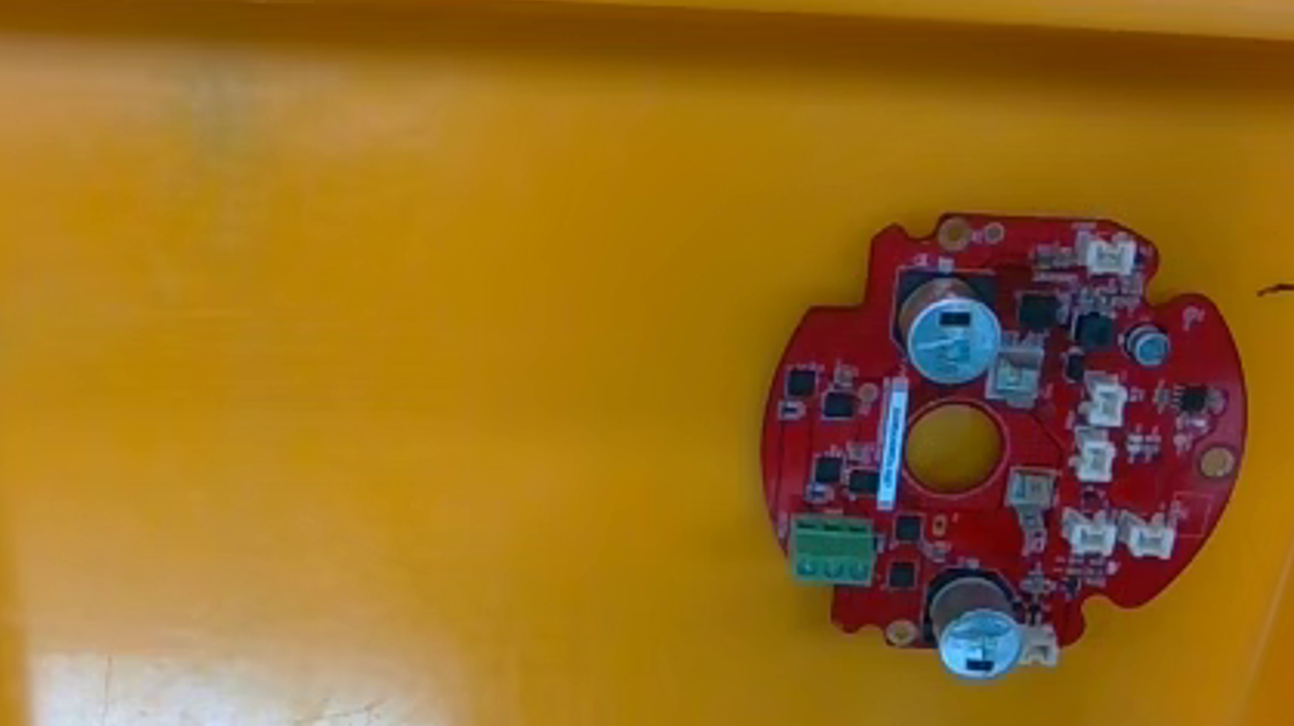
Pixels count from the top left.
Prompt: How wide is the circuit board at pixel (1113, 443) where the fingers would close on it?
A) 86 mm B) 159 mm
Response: A

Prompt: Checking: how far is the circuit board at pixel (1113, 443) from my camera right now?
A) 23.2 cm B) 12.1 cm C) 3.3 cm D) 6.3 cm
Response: A

